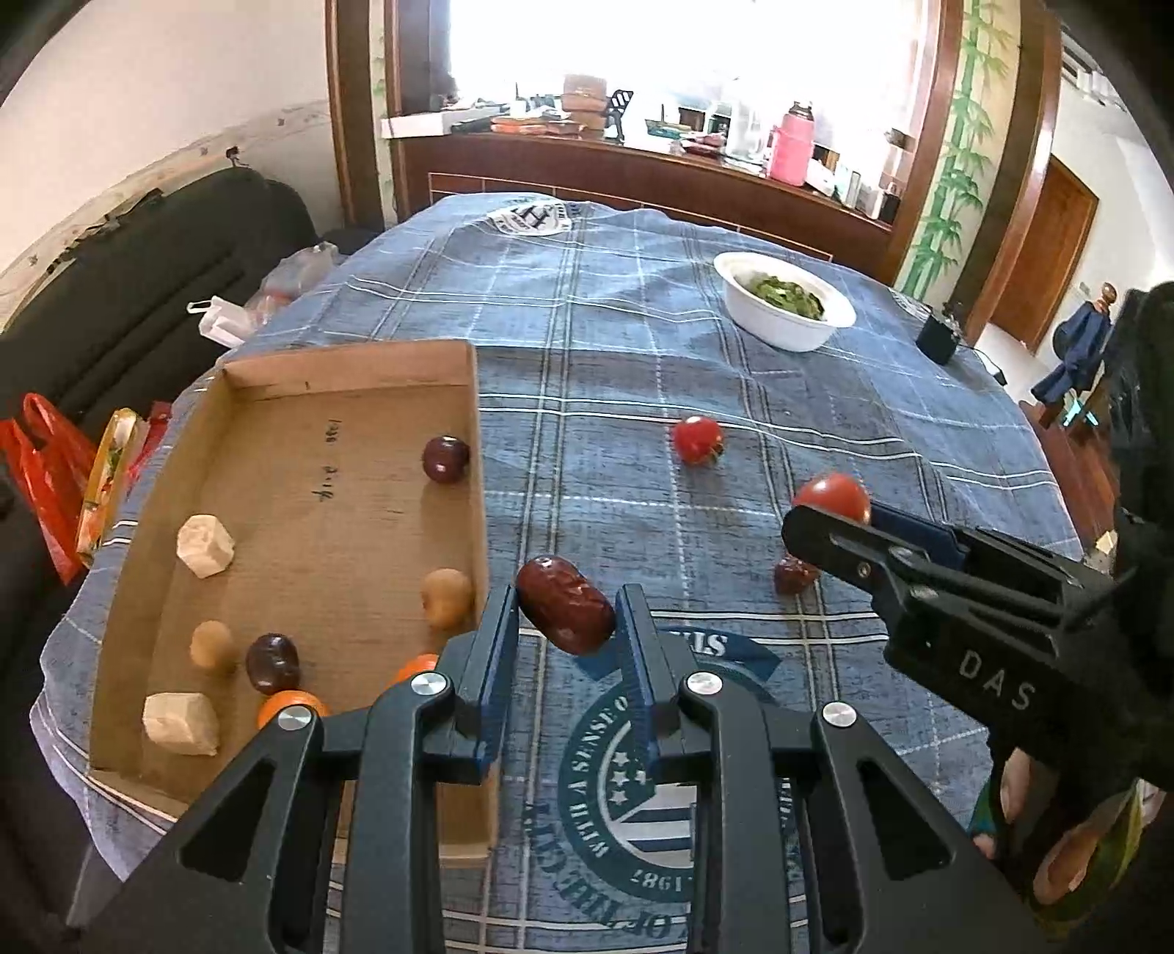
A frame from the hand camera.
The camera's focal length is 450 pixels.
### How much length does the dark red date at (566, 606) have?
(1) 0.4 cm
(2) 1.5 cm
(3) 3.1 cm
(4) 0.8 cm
3

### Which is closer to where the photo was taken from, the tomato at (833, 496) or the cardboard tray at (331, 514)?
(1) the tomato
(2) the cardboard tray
1

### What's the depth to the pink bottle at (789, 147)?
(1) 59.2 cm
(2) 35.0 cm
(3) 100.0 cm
1

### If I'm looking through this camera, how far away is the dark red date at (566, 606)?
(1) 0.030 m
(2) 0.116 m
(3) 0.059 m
2

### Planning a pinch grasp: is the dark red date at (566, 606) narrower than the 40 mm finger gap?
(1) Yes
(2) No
1

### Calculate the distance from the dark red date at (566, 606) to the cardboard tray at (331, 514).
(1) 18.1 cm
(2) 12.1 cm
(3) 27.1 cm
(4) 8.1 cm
1

